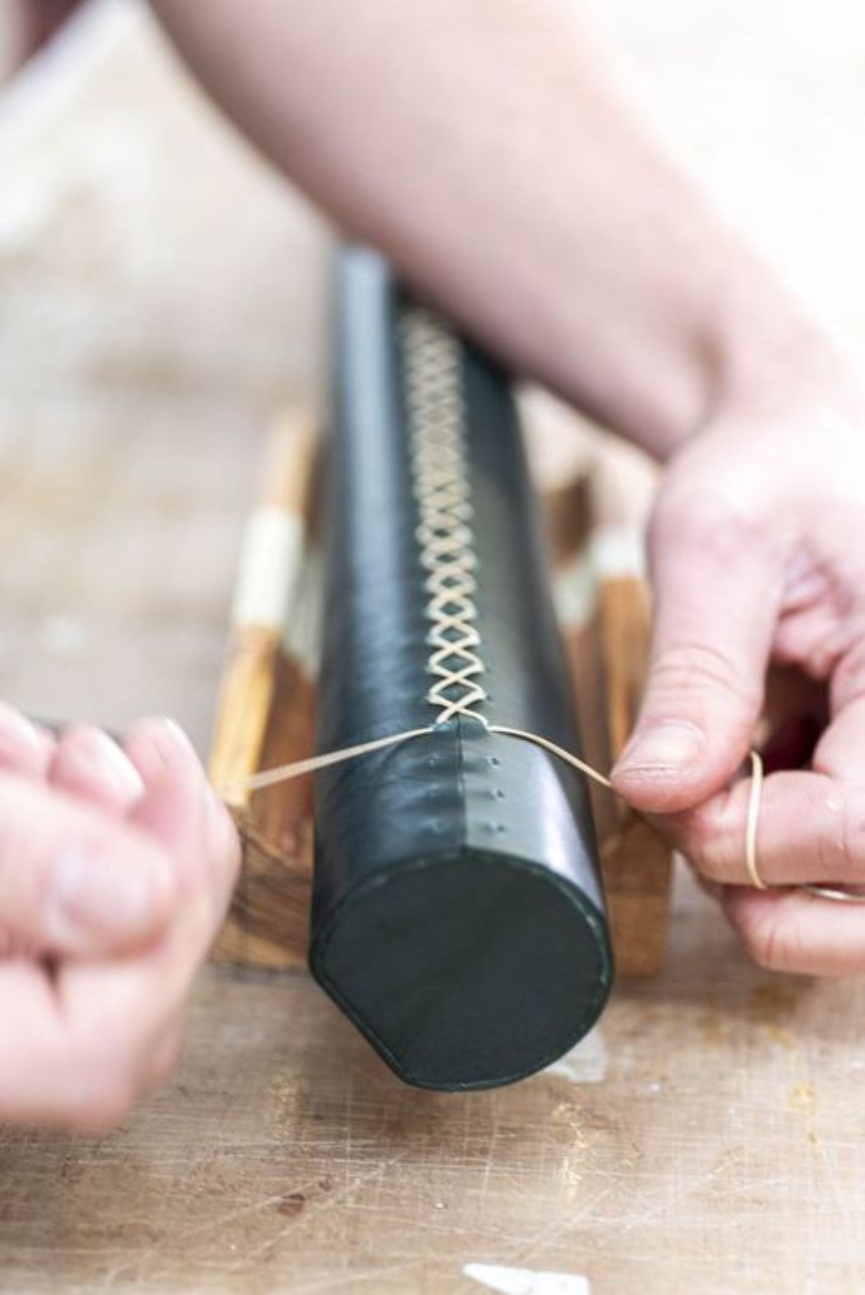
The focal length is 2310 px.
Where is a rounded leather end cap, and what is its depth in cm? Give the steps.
Pixel: (468, 967)
Endpoints: (311, 960), (610, 978)
Size in the image = sqrt((610 - 311)**2 + (978 - 960)**2) = 300 px
Real size ~ 6.2 cm
Distance from the camera = focal length * real size / size in the image = 2310 * 6.2 / 300 = 47.7 cm
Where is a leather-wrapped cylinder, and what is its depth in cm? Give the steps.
Pixel: (449, 659)
Endpoints: (376, 258), (479, 1082)
Size in the image = sqrt((479 - 376)**2 + (1082 - 258)**2) = 830 px
Real size ~ 18.4 cm
Distance from the camera = focal length * real size / size in the image = 2310 * 18.4 / 830 = 51.2 cm
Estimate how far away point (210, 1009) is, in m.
0.556
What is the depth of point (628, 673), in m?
0.615
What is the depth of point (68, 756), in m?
0.486
